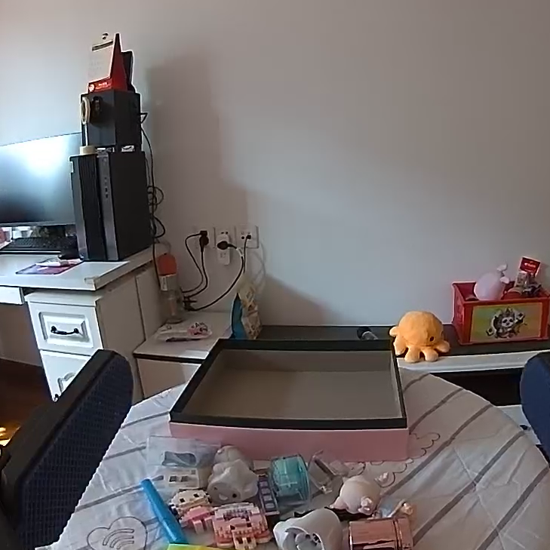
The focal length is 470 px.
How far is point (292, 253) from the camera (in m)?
1.727
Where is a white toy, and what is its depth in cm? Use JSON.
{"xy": [233, 478], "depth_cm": 40.8}
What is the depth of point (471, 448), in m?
0.486
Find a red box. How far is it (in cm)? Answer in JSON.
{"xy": [510, 318], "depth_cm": 146.6}
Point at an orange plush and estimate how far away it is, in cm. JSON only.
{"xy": [417, 335], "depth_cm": 141.8}
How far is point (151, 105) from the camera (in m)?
1.712
